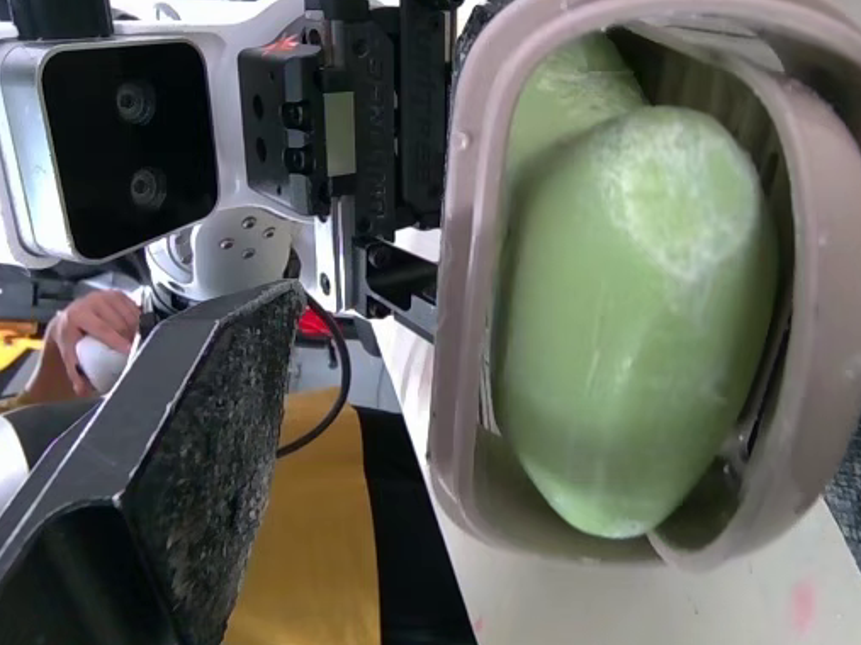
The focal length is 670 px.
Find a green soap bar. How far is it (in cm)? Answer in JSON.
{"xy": [635, 313], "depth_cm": 5.8}
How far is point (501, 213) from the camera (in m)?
0.07
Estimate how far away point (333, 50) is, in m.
0.14
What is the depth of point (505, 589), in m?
0.21
